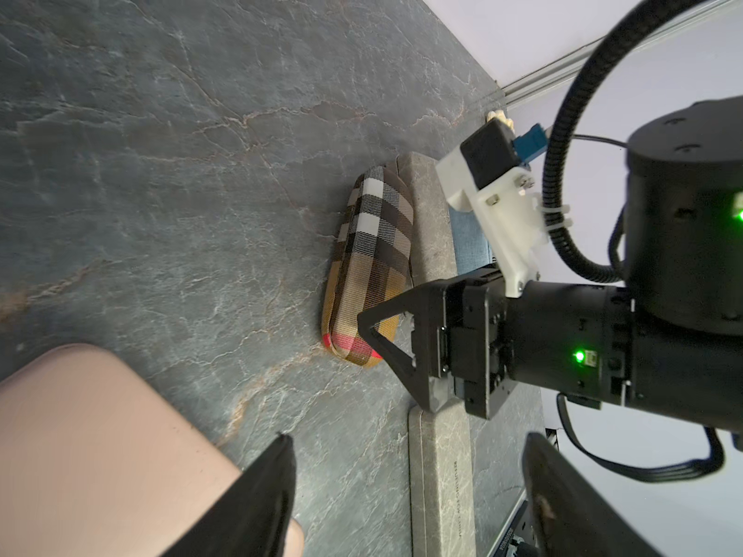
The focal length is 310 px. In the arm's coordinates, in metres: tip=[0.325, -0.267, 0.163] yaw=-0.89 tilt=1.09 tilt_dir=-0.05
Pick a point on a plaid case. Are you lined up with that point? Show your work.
Plaid case: pixel (369, 275)
Going straight down, the gripper lands at: (208, 408)
Error right in the image ≈ 0.086 m
Error up in the image ≈ 0.084 m
Image right, in the arm's axes = (cos(yaw), sin(yaw)) = (cos(-0.89), sin(-0.89)) = (0.629, -0.777)
Image up, in the arm's axes = (-sin(yaw), cos(yaw)) = (0.777, 0.629)
Move = error right × image right + error up × image up = 0.086 × (0.629, -0.777) + 0.084 × (0.777, 0.629) = (0.119, -0.014) m
Goal = tip + move = (0.325, -0.267) + (0.119, -0.014) = (0.444, -0.281) m
Length of the move = √(0.119² + (-0.014)²) = 0.120 m
Lined up (within 0.02 m)? 0.120 ≥ 0.02, so no
